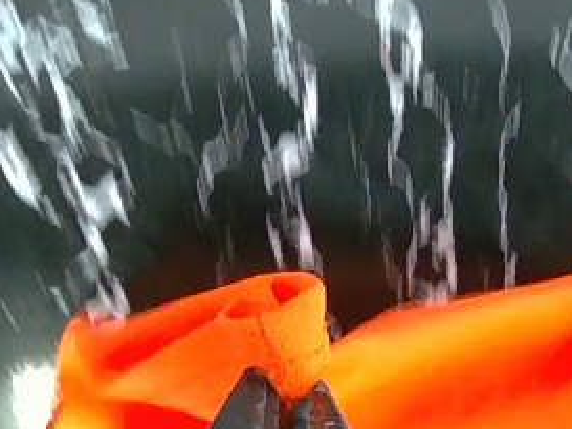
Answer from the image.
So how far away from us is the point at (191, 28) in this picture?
Close to 14.3 inches.
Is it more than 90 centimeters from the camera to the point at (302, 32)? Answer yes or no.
No.
